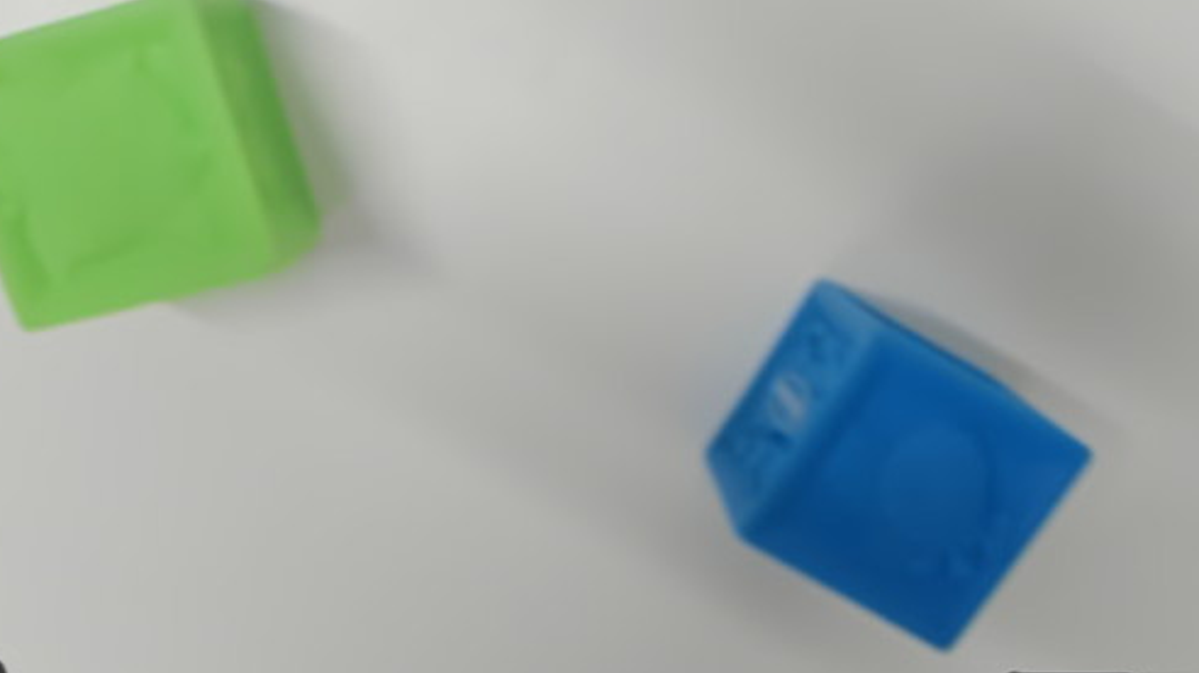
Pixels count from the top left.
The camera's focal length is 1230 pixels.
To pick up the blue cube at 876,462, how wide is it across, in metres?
approx. 0.070 metres
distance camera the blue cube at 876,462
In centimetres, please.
approx. 25.7 centimetres
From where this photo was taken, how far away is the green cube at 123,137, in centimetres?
approx. 23.9 centimetres
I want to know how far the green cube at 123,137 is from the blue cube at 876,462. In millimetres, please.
approx. 165 millimetres
